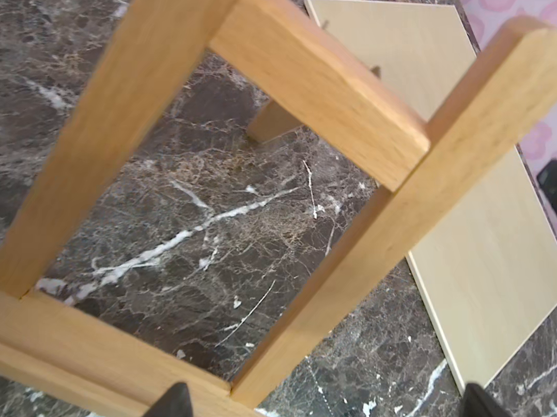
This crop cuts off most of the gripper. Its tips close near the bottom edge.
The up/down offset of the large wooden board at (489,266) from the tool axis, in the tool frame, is 17.2 cm down.
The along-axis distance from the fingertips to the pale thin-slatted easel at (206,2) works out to 4.8 cm.
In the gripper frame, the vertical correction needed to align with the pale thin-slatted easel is 9.1 cm up.
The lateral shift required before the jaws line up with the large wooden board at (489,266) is 20.5 cm to the right.
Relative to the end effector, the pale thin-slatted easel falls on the left.
